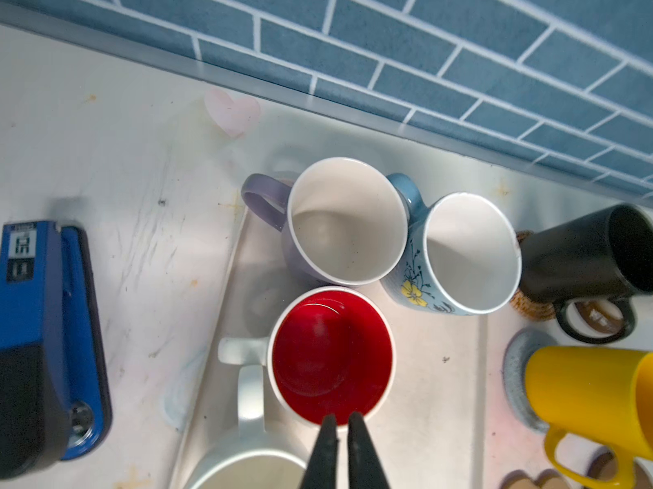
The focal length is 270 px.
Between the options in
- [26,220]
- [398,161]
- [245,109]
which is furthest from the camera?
[398,161]

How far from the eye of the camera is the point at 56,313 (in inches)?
7.43

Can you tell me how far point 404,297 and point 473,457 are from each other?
180mm

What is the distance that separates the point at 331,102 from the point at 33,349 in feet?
1.11

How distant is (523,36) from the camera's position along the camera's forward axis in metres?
0.26

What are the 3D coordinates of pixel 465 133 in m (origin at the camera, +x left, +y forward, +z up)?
(-0.191, 0.378, 0.141)

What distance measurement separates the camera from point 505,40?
10.39 inches

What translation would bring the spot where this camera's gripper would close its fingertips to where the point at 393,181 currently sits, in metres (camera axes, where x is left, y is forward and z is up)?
(-0.047, 0.123, 0.103)

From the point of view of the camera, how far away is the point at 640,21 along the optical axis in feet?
0.77

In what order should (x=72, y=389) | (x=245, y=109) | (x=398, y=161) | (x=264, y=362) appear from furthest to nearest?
(x=398, y=161) > (x=245, y=109) > (x=72, y=389) > (x=264, y=362)

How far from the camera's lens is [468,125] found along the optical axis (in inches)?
14.31

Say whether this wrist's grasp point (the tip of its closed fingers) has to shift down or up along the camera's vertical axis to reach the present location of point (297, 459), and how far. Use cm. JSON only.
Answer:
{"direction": "down", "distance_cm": 4.5}

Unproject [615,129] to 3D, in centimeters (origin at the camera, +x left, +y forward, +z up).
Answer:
(-36.4, 33.8, 13.5)

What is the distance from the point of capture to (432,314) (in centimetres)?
28.4

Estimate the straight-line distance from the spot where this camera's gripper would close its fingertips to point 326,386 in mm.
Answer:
157

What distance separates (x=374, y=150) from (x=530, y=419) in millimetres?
329

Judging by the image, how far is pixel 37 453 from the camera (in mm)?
148

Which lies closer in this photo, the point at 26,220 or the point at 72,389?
the point at 72,389

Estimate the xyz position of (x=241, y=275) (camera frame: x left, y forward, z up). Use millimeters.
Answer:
(76, 252, -27)

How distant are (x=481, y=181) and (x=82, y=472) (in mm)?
466

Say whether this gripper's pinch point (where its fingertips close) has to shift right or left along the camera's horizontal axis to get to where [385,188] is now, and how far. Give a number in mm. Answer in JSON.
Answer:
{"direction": "right", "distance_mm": 41}

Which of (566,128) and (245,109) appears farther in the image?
(566,128)

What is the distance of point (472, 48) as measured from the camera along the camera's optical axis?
27.5cm

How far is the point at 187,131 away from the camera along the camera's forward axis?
279 mm

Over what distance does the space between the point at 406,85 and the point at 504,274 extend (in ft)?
0.75

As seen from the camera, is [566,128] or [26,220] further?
[566,128]

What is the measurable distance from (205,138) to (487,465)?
16.42 inches
